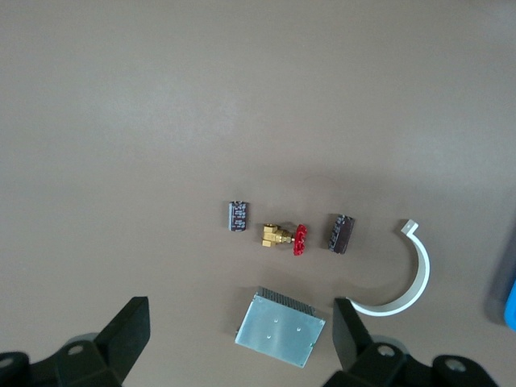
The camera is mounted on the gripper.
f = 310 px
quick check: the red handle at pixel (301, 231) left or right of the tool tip My answer: right.
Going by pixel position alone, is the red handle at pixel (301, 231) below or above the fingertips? The red handle at pixel (301, 231) appears above the fingertips in the photo.
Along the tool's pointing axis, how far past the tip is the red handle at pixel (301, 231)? 13.4 inches.
